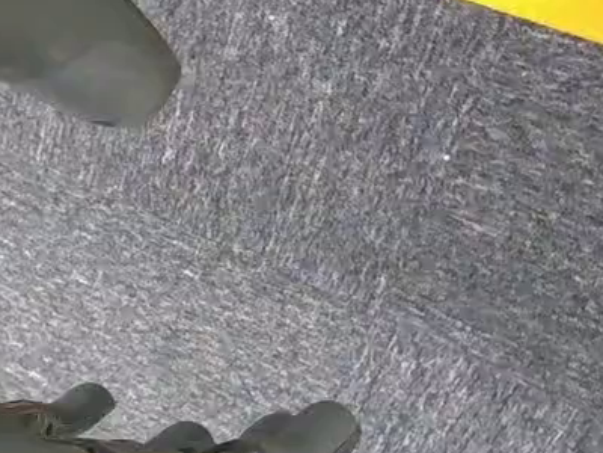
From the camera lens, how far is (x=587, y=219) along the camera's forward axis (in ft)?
1.977

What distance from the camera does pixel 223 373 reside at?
0.756 m

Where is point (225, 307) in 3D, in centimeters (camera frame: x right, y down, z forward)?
(-8.8, 9.1, 73.2)

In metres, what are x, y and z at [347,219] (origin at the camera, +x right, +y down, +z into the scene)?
(0.042, -0.006, 0.663)

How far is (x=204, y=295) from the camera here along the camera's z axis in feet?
2.414

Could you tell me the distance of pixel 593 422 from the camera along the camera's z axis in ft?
2.125

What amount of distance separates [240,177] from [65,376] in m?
0.391

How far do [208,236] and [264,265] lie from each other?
0.070 meters

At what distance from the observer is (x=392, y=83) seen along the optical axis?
0.616 metres

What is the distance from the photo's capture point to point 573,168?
0.594 metres

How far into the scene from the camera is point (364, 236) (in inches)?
26.09

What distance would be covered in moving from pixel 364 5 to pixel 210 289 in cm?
33.2

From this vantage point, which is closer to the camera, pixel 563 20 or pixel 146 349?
pixel 563 20

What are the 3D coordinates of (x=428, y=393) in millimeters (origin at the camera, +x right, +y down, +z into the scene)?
(126, 170, 687)

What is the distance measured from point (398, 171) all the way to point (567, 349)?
22.1 centimetres

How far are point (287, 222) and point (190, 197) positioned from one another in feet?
0.366

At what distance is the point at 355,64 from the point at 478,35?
0.341 feet

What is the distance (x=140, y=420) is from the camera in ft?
2.681

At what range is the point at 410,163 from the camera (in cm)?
63.1
